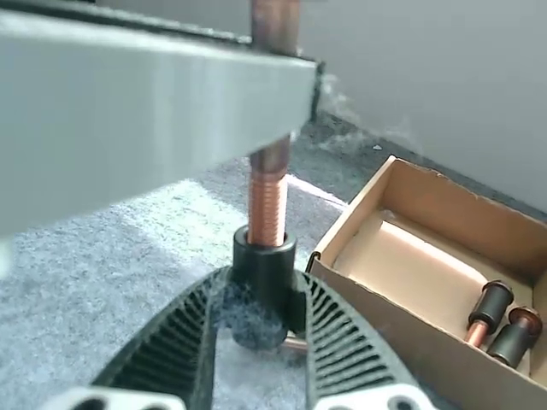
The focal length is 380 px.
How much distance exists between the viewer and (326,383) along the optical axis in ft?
0.26

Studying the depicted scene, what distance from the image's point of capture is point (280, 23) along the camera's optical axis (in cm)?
7.7

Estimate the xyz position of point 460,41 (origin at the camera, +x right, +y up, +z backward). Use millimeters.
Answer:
(177, 164, -387)

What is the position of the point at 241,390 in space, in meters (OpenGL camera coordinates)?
(-0.022, -0.098, -0.205)

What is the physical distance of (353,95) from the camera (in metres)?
0.47

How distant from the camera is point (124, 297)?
0.23m

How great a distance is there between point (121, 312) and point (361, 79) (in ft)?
1.20

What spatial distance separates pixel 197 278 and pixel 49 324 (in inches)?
3.35

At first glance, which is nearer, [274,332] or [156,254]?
[274,332]

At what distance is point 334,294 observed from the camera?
0.11 m

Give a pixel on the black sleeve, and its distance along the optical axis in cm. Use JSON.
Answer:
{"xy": [266, 267], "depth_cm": 10.2}

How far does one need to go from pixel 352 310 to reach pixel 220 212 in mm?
221

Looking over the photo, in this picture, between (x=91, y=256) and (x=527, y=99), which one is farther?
(x=527, y=99)

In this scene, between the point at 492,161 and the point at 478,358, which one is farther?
the point at 492,161

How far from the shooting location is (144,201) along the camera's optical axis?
0.998 ft

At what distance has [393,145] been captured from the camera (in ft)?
1.52

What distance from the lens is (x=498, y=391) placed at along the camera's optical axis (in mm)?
197

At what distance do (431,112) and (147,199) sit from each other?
1.039 ft
